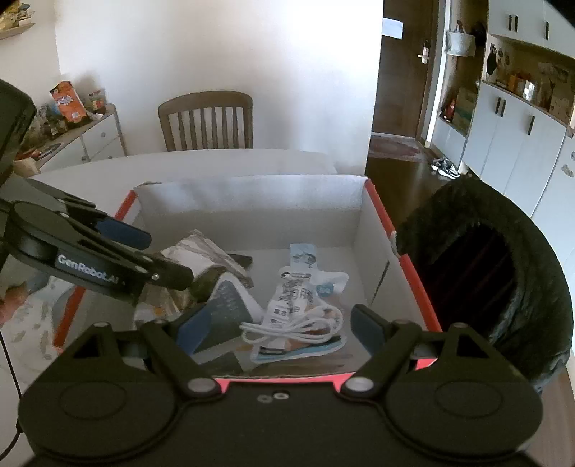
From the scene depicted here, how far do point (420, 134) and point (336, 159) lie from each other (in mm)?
2015

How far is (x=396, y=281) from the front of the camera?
0.209m

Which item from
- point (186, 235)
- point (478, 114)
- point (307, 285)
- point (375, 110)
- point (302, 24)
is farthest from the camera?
point (375, 110)

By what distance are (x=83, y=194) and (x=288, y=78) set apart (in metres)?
0.941

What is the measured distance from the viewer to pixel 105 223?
19.4cm

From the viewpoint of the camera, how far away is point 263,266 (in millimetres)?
331

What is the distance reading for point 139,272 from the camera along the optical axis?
12.1 centimetres

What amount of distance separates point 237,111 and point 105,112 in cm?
69.8

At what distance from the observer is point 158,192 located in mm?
284

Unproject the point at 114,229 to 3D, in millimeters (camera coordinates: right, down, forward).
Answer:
(-148, -15, 202)

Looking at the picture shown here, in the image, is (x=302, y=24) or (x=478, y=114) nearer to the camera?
(x=302, y=24)

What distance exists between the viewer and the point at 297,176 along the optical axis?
0.933 feet

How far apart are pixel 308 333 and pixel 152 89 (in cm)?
132.0

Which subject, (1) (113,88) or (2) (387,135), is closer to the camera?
(1) (113,88)

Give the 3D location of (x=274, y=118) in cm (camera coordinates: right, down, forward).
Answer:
(-3.5, -59.0, 114.3)

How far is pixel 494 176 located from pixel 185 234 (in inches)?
86.52

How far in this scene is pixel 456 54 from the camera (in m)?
1.669

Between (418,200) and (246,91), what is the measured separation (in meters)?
1.464

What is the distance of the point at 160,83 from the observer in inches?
39.05

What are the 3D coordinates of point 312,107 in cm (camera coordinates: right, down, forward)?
(13.8, -63.0, 110.1)

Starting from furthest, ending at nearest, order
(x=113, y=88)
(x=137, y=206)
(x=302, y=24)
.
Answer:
(x=113, y=88), (x=302, y=24), (x=137, y=206)

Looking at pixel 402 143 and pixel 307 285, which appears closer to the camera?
pixel 307 285

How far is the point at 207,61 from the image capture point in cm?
94.0
